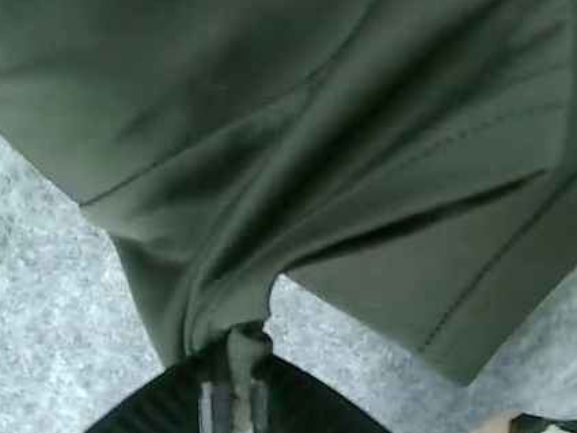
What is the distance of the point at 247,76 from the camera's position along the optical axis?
0.142m

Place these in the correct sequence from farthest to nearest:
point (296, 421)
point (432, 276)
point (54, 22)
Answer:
point (432, 276), point (54, 22), point (296, 421)

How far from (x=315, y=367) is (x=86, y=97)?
0.106 m

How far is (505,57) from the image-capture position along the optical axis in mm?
147

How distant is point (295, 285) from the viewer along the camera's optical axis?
0.591ft

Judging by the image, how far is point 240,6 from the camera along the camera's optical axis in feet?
0.443

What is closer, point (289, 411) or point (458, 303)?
point (289, 411)

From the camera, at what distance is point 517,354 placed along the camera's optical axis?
7.72 inches

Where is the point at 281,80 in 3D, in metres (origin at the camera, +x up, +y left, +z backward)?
(0.031, 0.002, -0.143)

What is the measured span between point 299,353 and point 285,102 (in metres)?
0.082

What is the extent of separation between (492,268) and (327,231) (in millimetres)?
51

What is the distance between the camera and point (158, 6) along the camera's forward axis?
0.436 feet

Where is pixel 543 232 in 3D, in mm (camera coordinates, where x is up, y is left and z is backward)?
(-4, -68, -166)

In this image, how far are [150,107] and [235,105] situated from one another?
20 millimetres

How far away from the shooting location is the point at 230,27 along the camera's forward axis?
137 mm

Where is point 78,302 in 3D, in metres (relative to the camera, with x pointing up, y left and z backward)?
(-0.025, 0.061, -0.176)

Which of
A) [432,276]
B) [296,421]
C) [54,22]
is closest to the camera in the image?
[296,421]

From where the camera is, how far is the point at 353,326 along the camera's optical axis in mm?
187

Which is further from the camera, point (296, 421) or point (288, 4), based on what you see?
point (288, 4)

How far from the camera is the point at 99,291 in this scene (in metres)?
0.175

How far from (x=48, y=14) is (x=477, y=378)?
161mm

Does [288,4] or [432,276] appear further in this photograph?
[432,276]

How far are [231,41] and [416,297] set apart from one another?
0.084 meters
